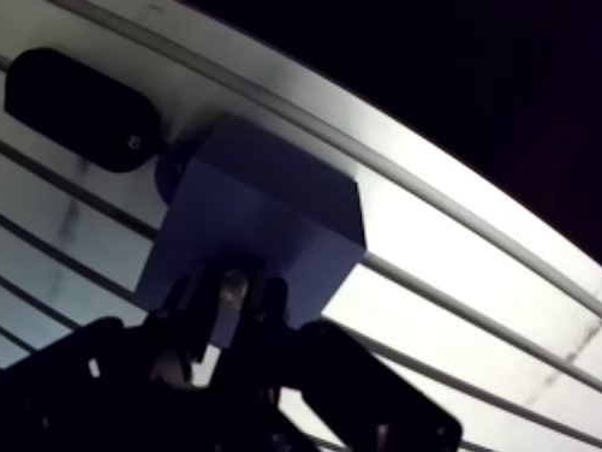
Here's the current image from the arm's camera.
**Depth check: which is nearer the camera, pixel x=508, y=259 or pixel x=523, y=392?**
Pixel x=508, y=259 sits closer.

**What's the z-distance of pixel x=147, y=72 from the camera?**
Looks like 224 mm.

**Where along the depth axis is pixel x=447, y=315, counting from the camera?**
I'd say 270 mm.

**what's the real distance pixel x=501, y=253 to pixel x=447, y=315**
Approximately 51 mm.

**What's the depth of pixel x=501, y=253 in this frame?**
Estimated at 251 mm.

